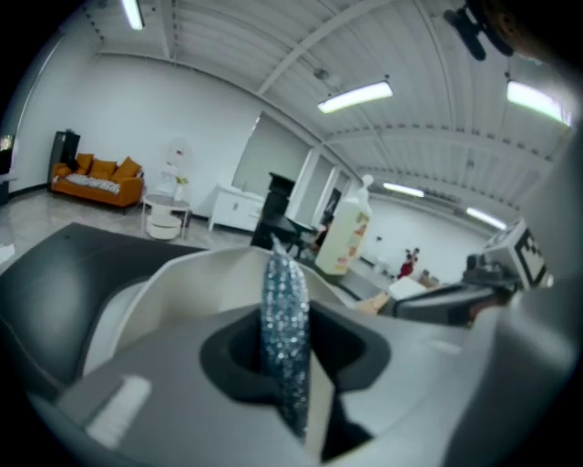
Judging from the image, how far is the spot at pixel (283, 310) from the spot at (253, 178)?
About 9.9 feet, straight-line.
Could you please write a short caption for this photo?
Wide-angle gripper view of a bright room
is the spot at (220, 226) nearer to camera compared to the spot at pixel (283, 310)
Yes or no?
no
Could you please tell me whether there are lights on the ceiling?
Yes, there are.
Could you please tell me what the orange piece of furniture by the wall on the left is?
It is a sofa with cushions on it.
